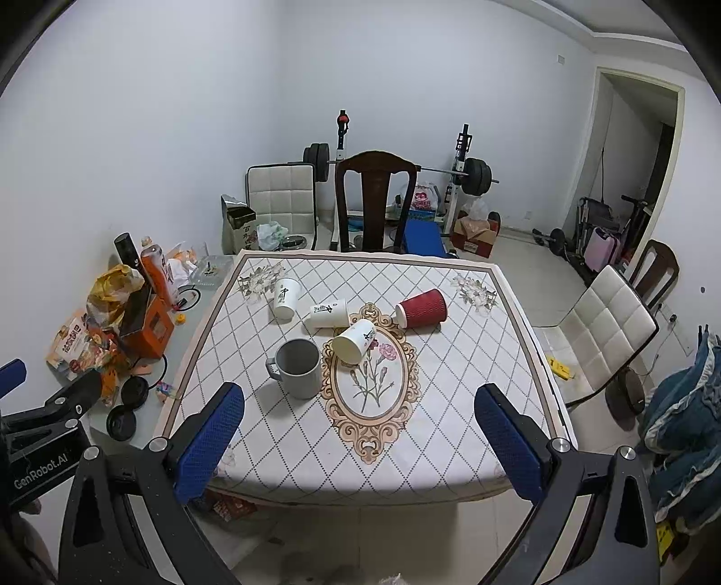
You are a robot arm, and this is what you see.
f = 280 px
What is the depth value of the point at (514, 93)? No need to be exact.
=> The depth of the point at (514, 93) is 65 inches.
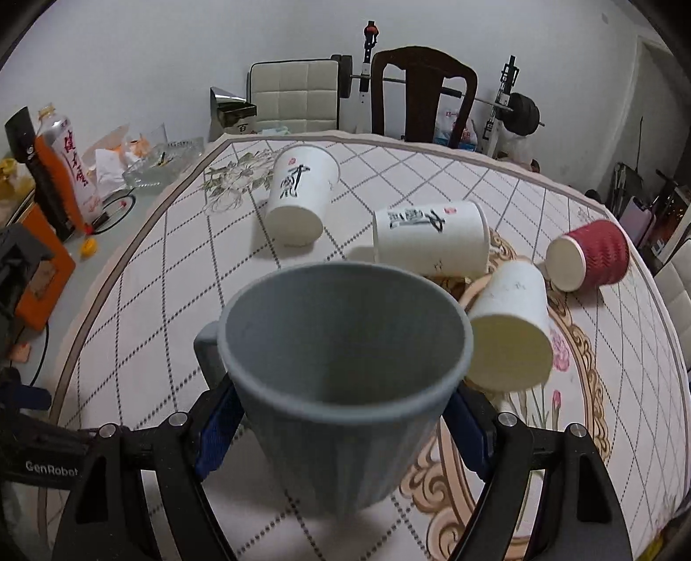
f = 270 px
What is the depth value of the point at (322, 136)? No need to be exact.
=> The depth of the point at (322, 136) is 17 inches.
